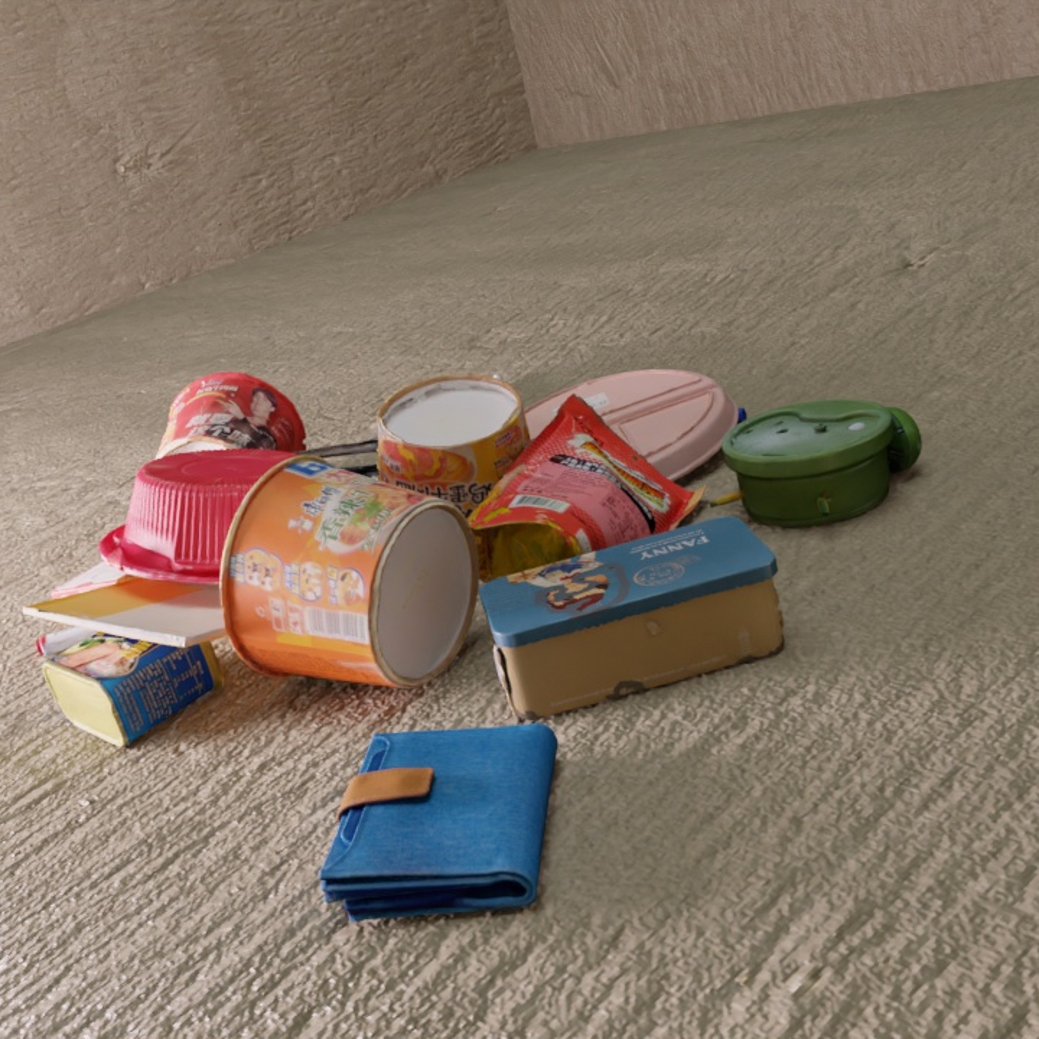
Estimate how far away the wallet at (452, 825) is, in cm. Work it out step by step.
Opposite edges: (336, 826), (546, 826)
Actual span ≈ 10.6 cm
Span in pixels = 546 − 336 = 210 px
Focal length ≈ 1320 px
Depth = focal length × actual span ÷ span in pixels = 1320 × 10.6 ÷ 210 = 66.6 cm
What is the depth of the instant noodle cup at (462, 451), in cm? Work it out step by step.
Opposite edges: (376, 440), (529, 440)
Actual span ≈ 11.6 cm
Span in pixels = 529 − 376 = 153 px
Depth = focal length × actual span ÷ span in pixels = 1320 × 11.6 ÷ 153 = 100.1 cm
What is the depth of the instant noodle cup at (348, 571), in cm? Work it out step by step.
Opposite edges: (220, 575), (478, 575)
Actual span ≈ 16.7 cm
Span in pixels = 478 − 220 = 258 px
Depth = focal length × actual span ÷ span in pixels = 1320 × 16.7 ÷ 258 = 85.4 cm
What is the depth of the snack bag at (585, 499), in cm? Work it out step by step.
Opposite edges: (611, 428), (484, 581)
Actual span ≈ 14.1 cm
Span in pixels = √((611 − 484)² + (581 − 428)²) = 199 px
Depth = focal length × actual span ÷ span in pixels = 1320 × 14.1 ÷ 199 = 93.5 cm
